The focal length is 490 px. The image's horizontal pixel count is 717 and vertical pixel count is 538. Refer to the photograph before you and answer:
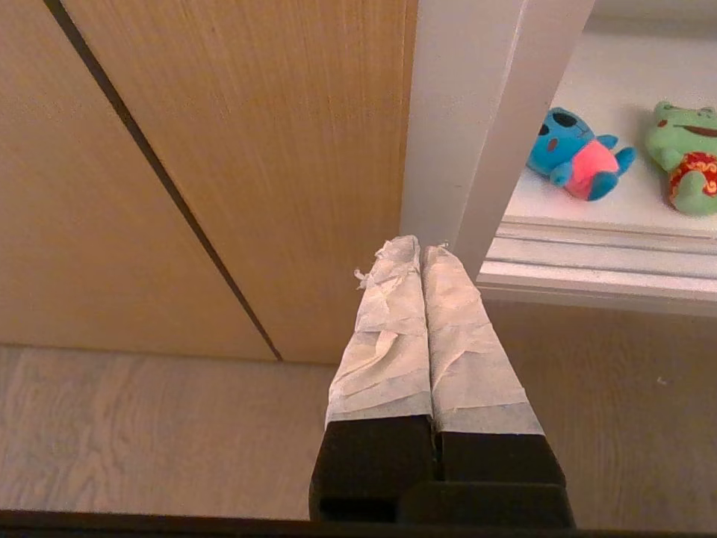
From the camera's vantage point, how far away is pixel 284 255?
39.5 centimetres

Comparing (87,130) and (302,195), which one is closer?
(87,130)

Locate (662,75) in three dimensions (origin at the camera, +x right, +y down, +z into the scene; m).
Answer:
(0.532, -0.337, 0.830)

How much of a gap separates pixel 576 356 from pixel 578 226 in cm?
19.2

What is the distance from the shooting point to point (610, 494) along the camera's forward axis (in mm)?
620

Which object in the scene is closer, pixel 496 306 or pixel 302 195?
pixel 302 195

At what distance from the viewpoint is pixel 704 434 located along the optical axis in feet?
2.127

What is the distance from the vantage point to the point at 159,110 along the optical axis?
10.09 inches

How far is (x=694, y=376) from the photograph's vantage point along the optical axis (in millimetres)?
682

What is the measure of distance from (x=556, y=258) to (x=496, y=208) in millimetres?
233

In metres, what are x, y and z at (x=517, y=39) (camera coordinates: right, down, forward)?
(0.110, -0.158, 0.331)

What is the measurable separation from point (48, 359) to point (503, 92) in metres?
0.725

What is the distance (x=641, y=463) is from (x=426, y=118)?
0.559 meters

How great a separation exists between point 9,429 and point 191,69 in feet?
2.265

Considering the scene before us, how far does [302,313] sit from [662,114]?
621 millimetres

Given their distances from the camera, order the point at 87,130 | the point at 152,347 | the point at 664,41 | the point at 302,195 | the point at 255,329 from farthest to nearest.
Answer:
1. the point at 664,41
2. the point at 152,347
3. the point at 255,329
4. the point at 302,195
5. the point at 87,130

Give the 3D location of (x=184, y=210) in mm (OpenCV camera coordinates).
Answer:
(-121, -41, 342)

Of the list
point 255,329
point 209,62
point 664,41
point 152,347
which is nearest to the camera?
point 209,62

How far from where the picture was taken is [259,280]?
0.442 metres

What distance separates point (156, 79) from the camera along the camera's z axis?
0.781 feet

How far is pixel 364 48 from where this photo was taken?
0.213 metres

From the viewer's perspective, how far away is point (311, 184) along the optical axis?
11.98 inches

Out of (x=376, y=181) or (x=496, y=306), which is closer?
(x=376, y=181)
